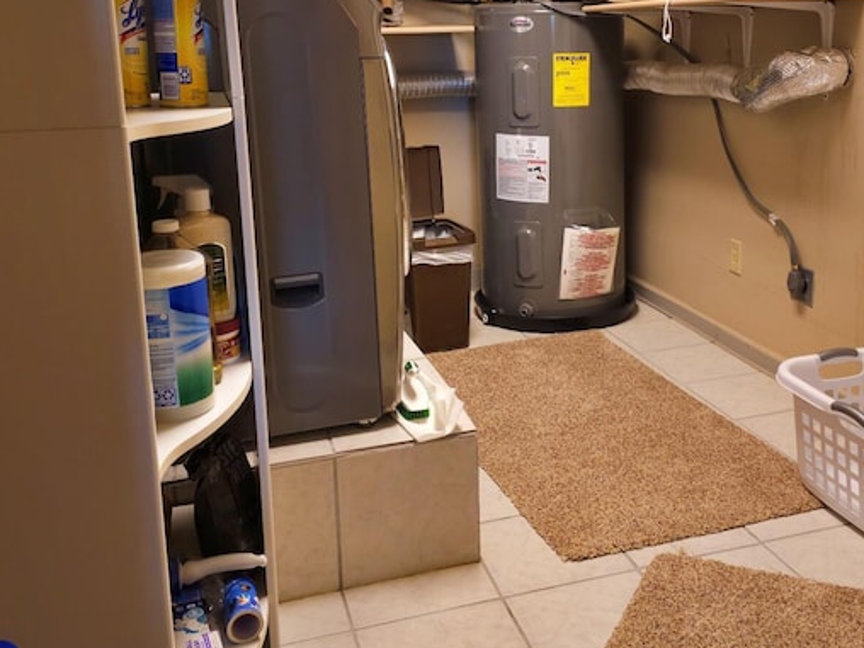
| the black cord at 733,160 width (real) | 0.02 meters |
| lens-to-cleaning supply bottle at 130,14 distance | 1.71 meters |
